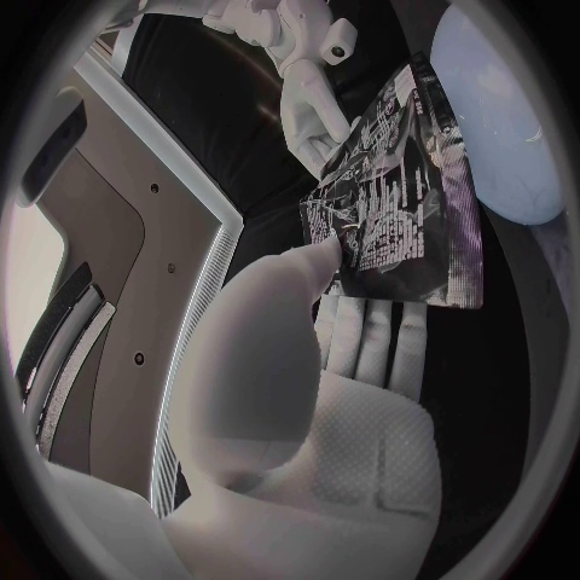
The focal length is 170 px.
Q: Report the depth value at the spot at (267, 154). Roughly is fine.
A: 106 centimeters
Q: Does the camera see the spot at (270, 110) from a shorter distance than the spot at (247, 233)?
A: yes
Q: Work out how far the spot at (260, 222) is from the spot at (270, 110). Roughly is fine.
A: 74 centimeters
